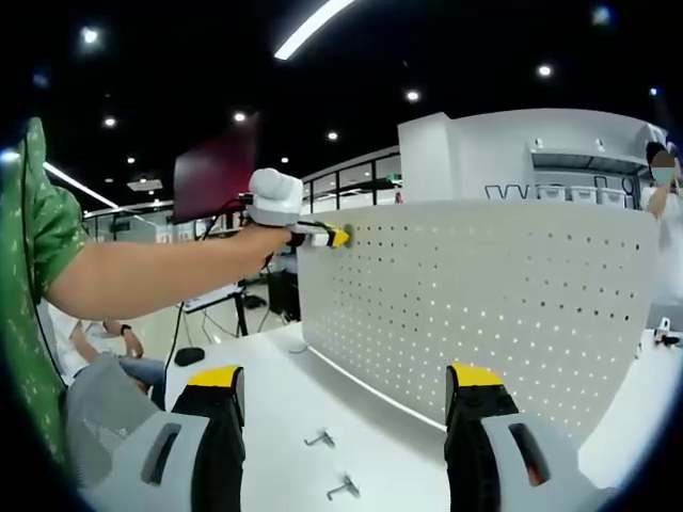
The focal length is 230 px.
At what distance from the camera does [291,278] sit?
2747mm

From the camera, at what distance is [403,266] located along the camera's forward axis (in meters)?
0.333

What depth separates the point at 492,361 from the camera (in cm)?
23.0

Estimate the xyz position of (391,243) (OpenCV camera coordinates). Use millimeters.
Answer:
(72, -32, 347)

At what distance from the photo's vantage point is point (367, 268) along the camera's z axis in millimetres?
394

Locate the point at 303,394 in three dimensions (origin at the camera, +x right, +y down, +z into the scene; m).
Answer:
(-0.088, 0.276, 0.416)

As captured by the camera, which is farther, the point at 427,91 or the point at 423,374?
the point at 427,91

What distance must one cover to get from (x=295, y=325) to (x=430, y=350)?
0.560 meters

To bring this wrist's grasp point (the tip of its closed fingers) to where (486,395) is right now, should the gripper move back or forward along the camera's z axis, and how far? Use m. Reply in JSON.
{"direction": "back", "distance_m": 0.059}

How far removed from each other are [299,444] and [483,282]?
0.370 meters

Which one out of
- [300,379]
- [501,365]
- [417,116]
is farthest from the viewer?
[417,116]

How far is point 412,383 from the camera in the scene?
34.0 centimetres

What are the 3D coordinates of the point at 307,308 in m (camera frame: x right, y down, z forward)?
(-0.099, 0.118, 0.584)

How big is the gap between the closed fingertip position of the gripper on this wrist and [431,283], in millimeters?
205

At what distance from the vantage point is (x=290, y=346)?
0.626 m

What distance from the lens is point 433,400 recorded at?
1.004 ft

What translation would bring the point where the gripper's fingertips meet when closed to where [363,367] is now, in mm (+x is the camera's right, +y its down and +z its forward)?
(26, 161, 309)

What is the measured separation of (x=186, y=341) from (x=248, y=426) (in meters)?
2.444

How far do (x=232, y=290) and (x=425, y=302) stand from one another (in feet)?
2.435

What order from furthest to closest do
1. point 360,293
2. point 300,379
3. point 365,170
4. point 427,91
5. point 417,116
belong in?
point 365,170 > point 417,116 > point 427,91 > point 300,379 > point 360,293

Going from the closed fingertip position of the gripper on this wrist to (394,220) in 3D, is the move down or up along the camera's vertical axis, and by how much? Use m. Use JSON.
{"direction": "up", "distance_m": 0.123}

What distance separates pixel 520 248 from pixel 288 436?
43.9 cm

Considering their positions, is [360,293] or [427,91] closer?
[360,293]

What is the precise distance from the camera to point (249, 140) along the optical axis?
64.1 cm

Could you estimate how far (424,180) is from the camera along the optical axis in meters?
2.512

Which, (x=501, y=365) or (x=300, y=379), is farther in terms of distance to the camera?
(x=300, y=379)

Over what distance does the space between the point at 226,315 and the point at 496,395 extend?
11.221 feet
